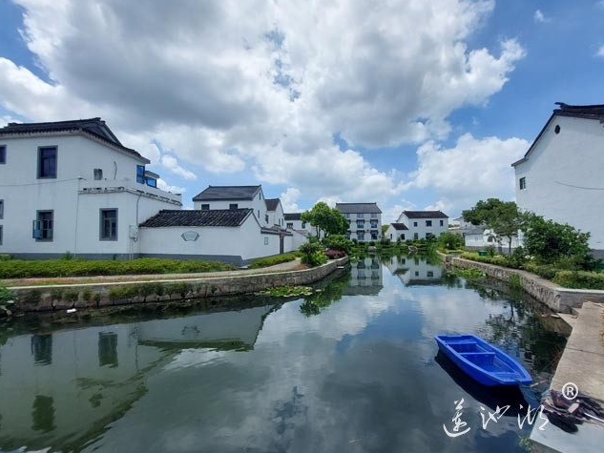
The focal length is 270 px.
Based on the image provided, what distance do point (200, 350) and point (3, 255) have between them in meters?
16.4

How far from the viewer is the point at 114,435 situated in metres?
4.36

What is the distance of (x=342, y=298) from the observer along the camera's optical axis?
46.2ft

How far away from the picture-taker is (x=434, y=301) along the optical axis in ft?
42.8

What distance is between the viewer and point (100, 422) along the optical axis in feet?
15.5

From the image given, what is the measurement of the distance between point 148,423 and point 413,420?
180 inches

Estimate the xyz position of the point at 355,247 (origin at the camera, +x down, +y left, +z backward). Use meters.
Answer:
(4.14, -10.24, -51.93)

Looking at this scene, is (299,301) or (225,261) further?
(225,261)

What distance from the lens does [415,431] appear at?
436 centimetres

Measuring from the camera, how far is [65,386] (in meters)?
5.90

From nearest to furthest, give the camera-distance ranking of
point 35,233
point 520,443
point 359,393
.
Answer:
point 520,443 → point 359,393 → point 35,233

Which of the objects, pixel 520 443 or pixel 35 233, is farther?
pixel 35 233

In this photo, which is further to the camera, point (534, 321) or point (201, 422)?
point (534, 321)

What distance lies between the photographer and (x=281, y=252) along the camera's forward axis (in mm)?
28110

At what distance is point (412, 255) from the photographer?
4238 centimetres

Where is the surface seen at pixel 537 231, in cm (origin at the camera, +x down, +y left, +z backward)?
(29, -1239, -1419)

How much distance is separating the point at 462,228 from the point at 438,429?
60.8 m

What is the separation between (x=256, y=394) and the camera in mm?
5521

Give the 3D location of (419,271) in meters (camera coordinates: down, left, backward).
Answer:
(4.07, -10.50, -24.20)

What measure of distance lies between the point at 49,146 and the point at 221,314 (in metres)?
16.3

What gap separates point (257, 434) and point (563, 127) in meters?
26.2

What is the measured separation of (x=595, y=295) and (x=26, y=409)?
16571 mm

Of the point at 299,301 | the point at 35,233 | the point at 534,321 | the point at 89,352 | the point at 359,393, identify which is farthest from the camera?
the point at 35,233
